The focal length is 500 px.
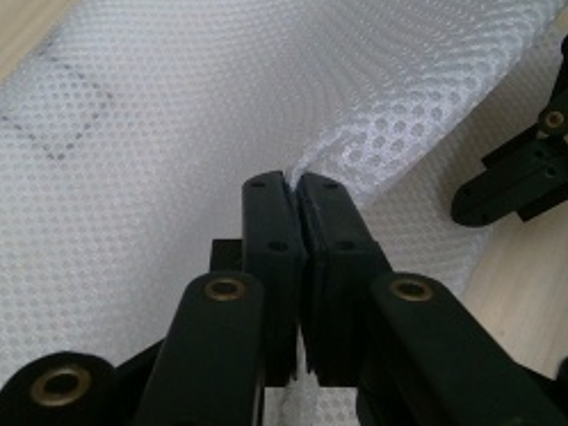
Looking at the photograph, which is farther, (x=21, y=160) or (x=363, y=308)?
(x=21, y=160)

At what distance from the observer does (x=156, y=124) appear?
19.3cm

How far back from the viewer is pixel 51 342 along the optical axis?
0.159 m

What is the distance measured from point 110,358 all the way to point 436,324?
0.413 ft

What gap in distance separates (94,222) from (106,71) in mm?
63

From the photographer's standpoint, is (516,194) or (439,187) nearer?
(516,194)

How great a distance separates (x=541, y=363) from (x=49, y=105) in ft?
0.677

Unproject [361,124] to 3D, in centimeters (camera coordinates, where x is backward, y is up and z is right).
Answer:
(-11.2, 2.0, 1.7)

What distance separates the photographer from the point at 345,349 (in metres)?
0.083

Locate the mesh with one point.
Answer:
[149, 169]

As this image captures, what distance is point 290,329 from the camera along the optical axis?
0.083 meters

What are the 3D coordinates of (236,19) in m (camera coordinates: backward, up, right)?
(-0.215, 0.084, -0.021)

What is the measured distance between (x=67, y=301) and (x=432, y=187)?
14.1 cm

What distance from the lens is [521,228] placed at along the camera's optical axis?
0.200m

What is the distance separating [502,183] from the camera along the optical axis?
0.566 feet

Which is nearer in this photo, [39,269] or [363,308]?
[363,308]

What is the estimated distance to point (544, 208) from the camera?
17.5 centimetres

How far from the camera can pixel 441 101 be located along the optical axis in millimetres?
110
